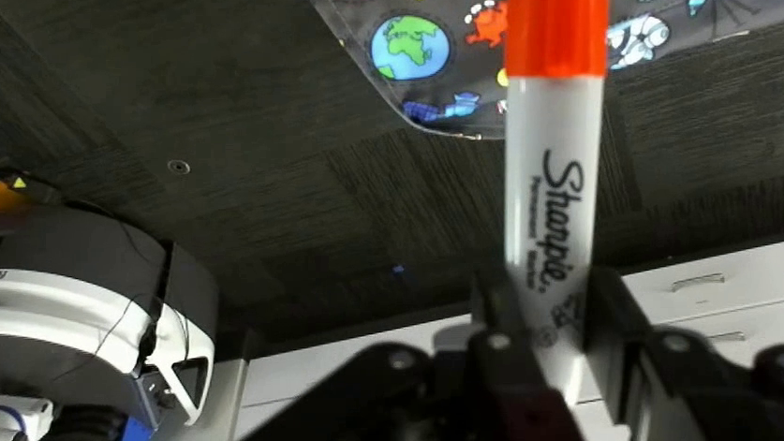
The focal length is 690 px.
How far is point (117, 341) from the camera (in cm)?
161.8
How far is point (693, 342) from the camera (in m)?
0.129
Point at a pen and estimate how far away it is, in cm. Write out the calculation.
Pixel: (554, 138)
Edges: (505, 150), (600, 153)
Apparent size = √((600 - 505)² + (153 - 150)²) = 95 px
Real size ≈ 2.1 cm
Depth = focal length × real size / apparent size = 690 × 2.1 / 95 = 15.3 cm
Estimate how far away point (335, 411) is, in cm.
10.5
